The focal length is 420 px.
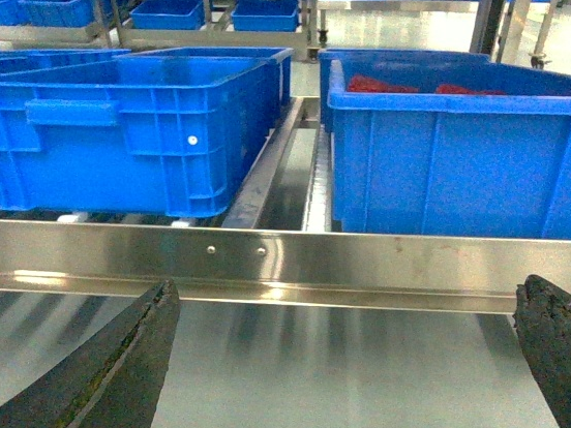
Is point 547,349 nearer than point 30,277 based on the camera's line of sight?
Yes

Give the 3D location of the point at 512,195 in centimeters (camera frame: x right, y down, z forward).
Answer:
(24.8, -2.0, 44.2)

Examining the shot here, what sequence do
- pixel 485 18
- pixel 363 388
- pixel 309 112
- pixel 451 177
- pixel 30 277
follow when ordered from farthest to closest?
1. pixel 309 112
2. pixel 485 18
3. pixel 363 388
4. pixel 30 277
5. pixel 451 177

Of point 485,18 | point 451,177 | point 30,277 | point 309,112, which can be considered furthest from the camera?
point 309,112

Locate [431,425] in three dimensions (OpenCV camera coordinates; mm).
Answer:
(234, 338, 650)

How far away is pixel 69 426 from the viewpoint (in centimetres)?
6.4

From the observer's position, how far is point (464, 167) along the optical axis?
1.415ft

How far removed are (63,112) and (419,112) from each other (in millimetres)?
382

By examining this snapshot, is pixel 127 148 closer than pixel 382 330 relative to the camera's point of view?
Yes

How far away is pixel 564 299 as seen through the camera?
8.4 centimetres

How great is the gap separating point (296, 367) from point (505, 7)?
3.152ft

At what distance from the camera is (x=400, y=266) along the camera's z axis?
17.91 inches

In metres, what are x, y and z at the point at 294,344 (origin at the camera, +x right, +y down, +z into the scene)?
(0.018, 0.251, 0.795)

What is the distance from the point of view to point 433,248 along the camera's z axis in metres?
0.44

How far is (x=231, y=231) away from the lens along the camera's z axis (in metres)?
0.46

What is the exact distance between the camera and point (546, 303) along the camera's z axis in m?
0.09

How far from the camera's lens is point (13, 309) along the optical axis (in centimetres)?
88.8

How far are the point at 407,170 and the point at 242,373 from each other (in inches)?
19.57

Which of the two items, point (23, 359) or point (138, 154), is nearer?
point (138, 154)

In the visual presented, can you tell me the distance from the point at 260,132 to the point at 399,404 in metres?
0.53

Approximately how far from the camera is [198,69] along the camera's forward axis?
84.8 cm

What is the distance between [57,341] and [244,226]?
574 millimetres

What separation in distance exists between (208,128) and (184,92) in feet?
0.15
